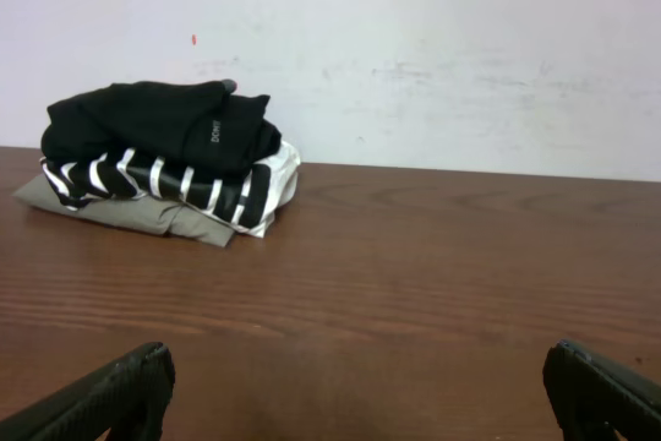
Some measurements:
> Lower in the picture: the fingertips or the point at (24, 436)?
the point at (24, 436)
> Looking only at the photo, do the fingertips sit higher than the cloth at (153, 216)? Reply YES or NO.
NO
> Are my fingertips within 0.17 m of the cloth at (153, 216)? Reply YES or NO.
NO
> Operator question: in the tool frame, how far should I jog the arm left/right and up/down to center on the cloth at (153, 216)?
left by 0.209 m / down by 0.099 m
